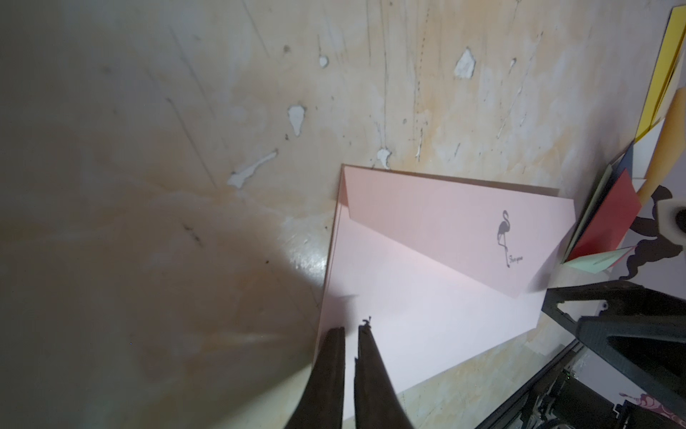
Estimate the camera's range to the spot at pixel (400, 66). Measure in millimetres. 84
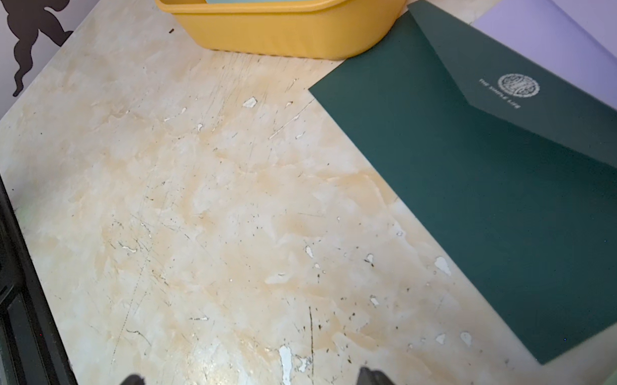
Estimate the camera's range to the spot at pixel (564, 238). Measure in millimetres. 195
